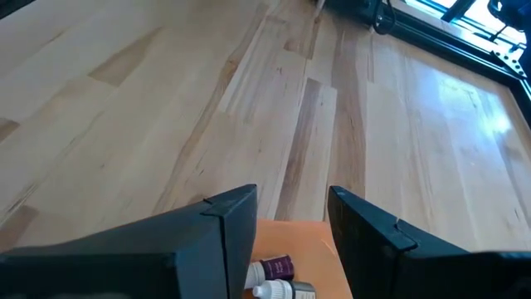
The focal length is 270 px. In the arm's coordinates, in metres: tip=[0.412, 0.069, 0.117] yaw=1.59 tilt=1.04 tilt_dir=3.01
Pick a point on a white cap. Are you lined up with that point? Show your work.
White cap: at (255, 278)
Where the gripper would land if it went straight down: (241, 270)
Error right in the image ≈ 0.007 m
Error up in the image ≈ -0.009 m
Image right, in the arm's axes = (cos(yaw), sin(yaw)) = (cos(1.59), sin(1.59)) = (-0.019, 1.000)
Image up, in the arm's axes = (-sin(yaw), cos(yaw)) = (-1.000, -0.019)
Move = error right * image right + error up * image up = 0.007 * (-0.019, 1.000) + (-0.009) * (-1.000, -0.019) = (0.009, 0.007) m
New position = tip + move = (0.412, 0.069) + (0.009, 0.007) = (0.421, 0.076) m
Length of the move = sqrt(0.009^2 + 0.007^2) = 0.011 m
Lined up (within 0.02 m)? 0.011 < 0.02, so yes
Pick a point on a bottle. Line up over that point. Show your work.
Bottle: at (275, 268)
Where the gripper would land if it went straight down: (241, 270)
Error right in the image ≈ 0.022 m
Error up in the image ≈ 0.000 m
Image right, in the arm's axes = (cos(yaw), sin(yaw)) = (cos(1.59), sin(1.59)) = (-0.019, 1.000)
Image up, in the arm's axes = (-sin(yaw), cos(yaw)) = (-1.000, -0.019)
Move = error right * image right + error up * image up = 0.022 * (-0.019, 1.000) + 0.000 * (-1.000, -0.019) = (0.000, 0.022) m
New position = tip + move = (0.412, 0.069) + (0.000, 0.022) = (0.412, 0.091) m
Length of the move = sqrt(0.000^2 + 0.022^2) = 0.022 m
Lined up before moving (within 0.02 m)? 0.022 >= 0.02, so no
